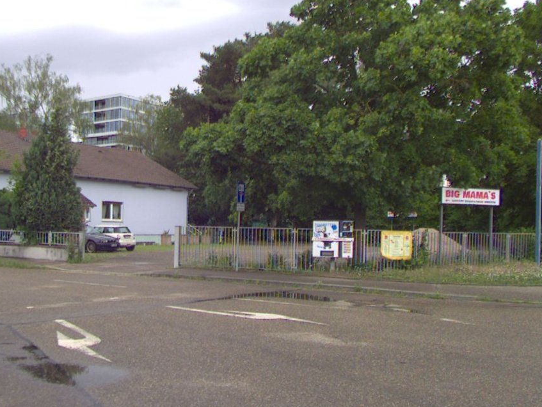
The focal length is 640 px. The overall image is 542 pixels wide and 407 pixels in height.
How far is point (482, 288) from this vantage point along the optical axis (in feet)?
53.5

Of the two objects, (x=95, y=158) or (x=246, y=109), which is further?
(x=95, y=158)

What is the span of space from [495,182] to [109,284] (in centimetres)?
1370

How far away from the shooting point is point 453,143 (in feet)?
73.8

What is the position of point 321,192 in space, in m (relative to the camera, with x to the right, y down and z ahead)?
(1.36, -0.29, 19.05)

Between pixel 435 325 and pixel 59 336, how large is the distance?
5.93m

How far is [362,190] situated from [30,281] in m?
9.83

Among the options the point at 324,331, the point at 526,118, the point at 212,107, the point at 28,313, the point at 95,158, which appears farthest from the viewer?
the point at 212,107

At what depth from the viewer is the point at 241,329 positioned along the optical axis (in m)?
9.54

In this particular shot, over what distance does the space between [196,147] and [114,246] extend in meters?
14.4

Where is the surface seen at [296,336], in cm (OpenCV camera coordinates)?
(33, 179, 917)

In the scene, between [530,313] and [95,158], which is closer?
[530,313]

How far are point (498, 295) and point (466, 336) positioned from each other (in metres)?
5.97

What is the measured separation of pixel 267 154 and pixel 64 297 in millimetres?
7762

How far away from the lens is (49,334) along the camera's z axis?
8.62 metres

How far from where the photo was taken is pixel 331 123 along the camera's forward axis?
18.5m

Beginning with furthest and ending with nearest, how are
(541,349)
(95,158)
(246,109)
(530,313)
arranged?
(95,158) → (246,109) → (530,313) → (541,349)

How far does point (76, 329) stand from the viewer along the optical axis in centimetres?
912

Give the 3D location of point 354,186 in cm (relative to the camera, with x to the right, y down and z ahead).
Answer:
(229, -45, 1934)

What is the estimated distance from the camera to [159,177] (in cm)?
4881

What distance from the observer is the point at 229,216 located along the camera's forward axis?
75.8ft

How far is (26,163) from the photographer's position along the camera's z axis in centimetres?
2523

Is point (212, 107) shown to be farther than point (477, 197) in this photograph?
Yes
